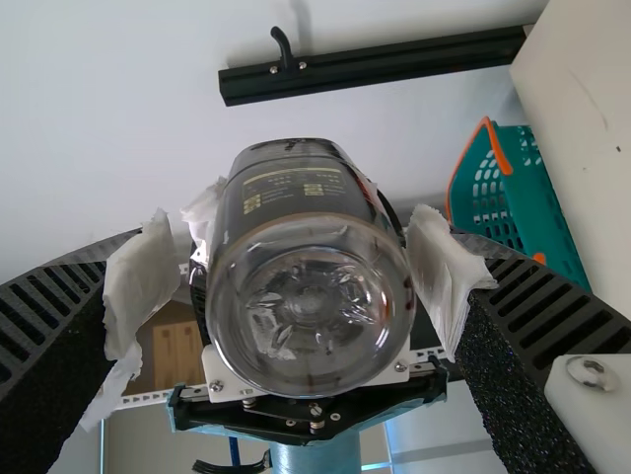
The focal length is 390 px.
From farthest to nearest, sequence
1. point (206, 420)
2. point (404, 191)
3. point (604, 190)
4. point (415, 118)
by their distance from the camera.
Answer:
point (404, 191), point (415, 118), point (604, 190), point (206, 420)

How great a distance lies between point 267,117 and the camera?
72.1 centimetres

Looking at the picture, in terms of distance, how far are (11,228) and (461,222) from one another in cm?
112.6

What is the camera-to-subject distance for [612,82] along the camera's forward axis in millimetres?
422

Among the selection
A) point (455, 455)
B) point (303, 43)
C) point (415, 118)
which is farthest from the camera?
point (455, 455)

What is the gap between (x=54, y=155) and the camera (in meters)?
0.733

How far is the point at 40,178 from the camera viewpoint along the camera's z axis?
0.797 meters

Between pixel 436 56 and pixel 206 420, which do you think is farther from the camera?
pixel 436 56

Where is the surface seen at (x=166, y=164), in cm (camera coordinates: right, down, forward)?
(-31.7, -15.1, 81.4)

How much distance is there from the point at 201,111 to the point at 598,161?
596mm

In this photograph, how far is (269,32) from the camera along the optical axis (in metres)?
0.542

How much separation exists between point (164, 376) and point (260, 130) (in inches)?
36.52

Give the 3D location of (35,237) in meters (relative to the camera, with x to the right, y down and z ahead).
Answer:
(-0.792, 0.003, 1.082)

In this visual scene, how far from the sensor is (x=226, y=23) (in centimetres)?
51.7

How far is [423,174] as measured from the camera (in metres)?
1.047

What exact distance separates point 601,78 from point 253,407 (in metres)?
0.502

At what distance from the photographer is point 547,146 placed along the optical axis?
1.817 feet

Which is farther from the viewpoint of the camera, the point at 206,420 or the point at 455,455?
the point at 455,455

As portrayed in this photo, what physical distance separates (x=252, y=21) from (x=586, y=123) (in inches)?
17.62

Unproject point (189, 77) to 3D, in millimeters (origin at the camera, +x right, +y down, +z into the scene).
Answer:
(-197, -247, 600)

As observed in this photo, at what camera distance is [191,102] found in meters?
0.653

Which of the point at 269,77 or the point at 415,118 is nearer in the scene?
the point at 269,77

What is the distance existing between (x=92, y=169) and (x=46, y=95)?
223 mm
